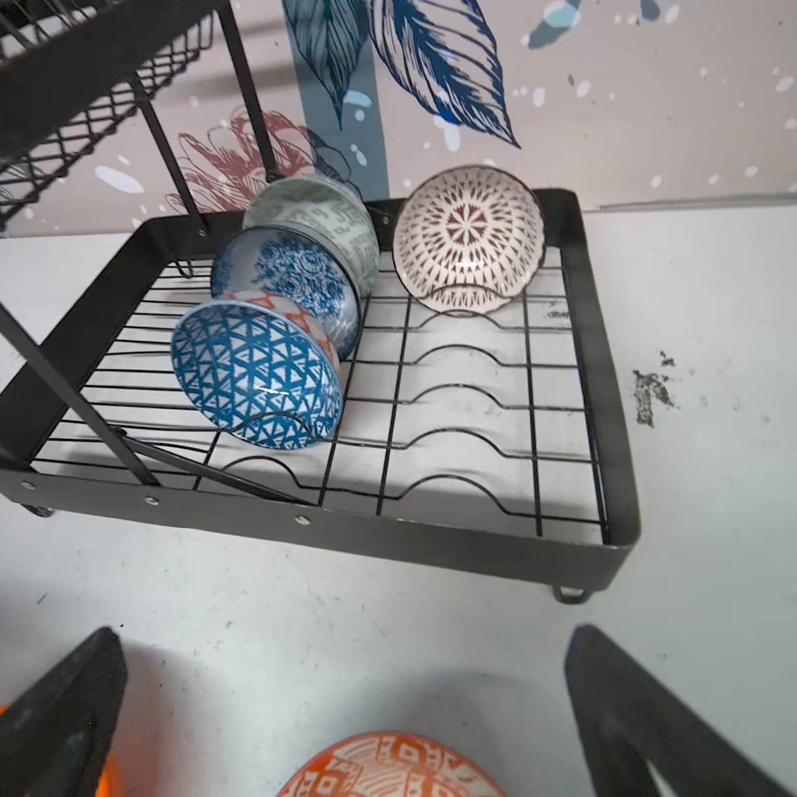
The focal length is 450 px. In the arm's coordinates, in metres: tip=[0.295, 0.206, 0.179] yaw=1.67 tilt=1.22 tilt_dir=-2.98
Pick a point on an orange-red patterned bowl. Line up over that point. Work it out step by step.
Orange-red patterned bowl: pixel (391, 769)
Where the gripper would land: (390, 735)
Gap right in the image ~ -0.001 m
Gap up in the image ~ -0.009 m
Image right, in the arm's axes = (cos(yaw), sin(yaw)) = (cos(1.67), sin(1.67)) = (-0.099, 0.995)
Image up, in the arm's axes = (-sin(yaw), cos(yaw)) = (-0.995, -0.099)
Move = gap right * image right + gap up * image up = -0.001 * (-0.099, 0.995) + (-0.009) * (-0.995, -0.099) = (0.009, 0.000) m
Goal = tip + move = (0.295, 0.206) + (0.009, 0.000) = (0.304, 0.206) m
Distance to move = sqrt(0.009**2 + 0.000**2) = 0.009 m
Lined up to begin with (within 0.02 m)? 0.009 < 0.02, so yes
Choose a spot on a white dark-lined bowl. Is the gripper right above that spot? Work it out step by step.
White dark-lined bowl: pixel (467, 238)
Where the gripper would land: (390, 735)
Gap right in the image ~ 0.091 m
Gap up in the image ~ 0.324 m
Image right, in the arm's axes = (cos(yaw), sin(yaw)) = (cos(1.67), sin(1.67)) = (-0.099, 0.995)
Image up, in the arm's axes = (-sin(yaw), cos(yaw)) = (-0.995, -0.099)
Move = gap right * image right + gap up * image up = 0.091 * (-0.099, 0.995) + 0.324 * (-0.995, -0.099) = (-0.331, 0.058) m
Goal = tip + move = (0.295, 0.206) + (-0.331, 0.058) = (-0.036, 0.264) m
Distance to move = sqrt((-0.331)**2 + 0.058**2) = 0.336 m
Lined up (within 0.02 m)? 0.336 >= 0.02, so no
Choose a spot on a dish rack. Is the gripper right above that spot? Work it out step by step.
Dish rack: pixel (401, 532)
Where the gripper would land: (390, 735)
Gap right in the image ~ 0.012 m
Gap up in the image ~ 0.075 m
Image right, in the arm's axes = (cos(yaw), sin(yaw)) = (cos(1.67), sin(1.67)) = (-0.099, 0.995)
Image up, in the arm's axes = (-sin(yaw), cos(yaw)) = (-0.995, -0.099)
Move = gap right * image right + gap up * image up = 0.012 * (-0.099, 0.995) + 0.075 * (-0.995, -0.099) = (-0.076, 0.005) m
Goal = tip + move = (0.295, 0.206) + (-0.076, 0.005) = (0.219, 0.211) m
Distance to move = sqrt((-0.076)**2 + 0.005**2) = 0.076 m
Lined up (within 0.02 m)? 0.076 >= 0.02, so no
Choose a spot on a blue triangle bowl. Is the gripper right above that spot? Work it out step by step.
Blue triangle bowl: pixel (257, 376)
Where the gripper would land: (390, 735)
Gap right in the image ~ -0.077 m
Gap up in the image ~ 0.193 m
Image right, in the arm's axes = (cos(yaw), sin(yaw)) = (cos(1.67), sin(1.67)) = (-0.099, 0.995)
Image up, in the arm's axes = (-sin(yaw), cos(yaw)) = (-0.995, -0.099)
Move = gap right * image right + gap up * image up = -0.077 * (-0.099, 0.995) + 0.193 * (-0.995, -0.099) = (-0.184, -0.096) m
Goal = tip + move = (0.295, 0.206) + (-0.184, -0.096) = (0.111, 0.110) m
Distance to move = sqrt((-0.184)**2 + (-0.096)**2) = 0.208 m
Lined up (within 0.02 m)? 0.208 >= 0.02, so no
